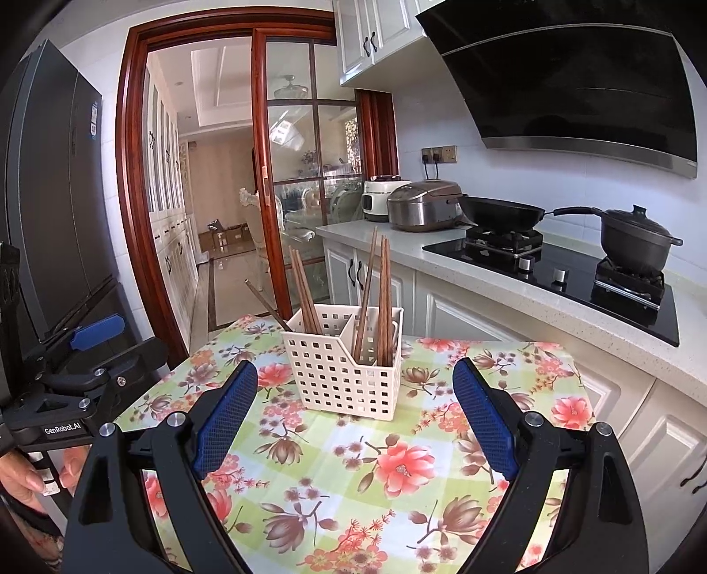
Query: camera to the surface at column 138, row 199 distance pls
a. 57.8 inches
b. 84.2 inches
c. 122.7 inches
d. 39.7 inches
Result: d
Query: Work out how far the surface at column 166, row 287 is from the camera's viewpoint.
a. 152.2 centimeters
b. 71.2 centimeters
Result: a
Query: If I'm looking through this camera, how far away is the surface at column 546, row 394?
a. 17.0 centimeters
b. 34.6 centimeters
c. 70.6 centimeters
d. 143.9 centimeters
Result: b
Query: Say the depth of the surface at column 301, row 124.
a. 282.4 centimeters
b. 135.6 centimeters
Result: b
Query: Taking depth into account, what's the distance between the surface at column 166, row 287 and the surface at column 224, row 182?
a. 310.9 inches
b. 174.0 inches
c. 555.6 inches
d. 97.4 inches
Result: b
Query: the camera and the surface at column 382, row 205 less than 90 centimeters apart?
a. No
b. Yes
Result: a
